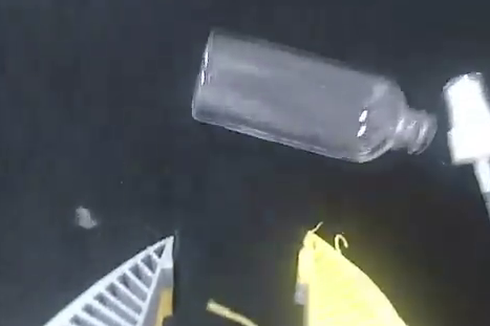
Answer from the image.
Query: Would the bottle make it through a 3 centimeters-wide passage? (Y/N)
Result: N.
Query: How long is the bottle in reality? Tell me briefly.
Result: Best guess, 11.0 centimeters.
Query: Give me the depth of the bottle. Tell me briefly.
Result: 21.0 centimeters.
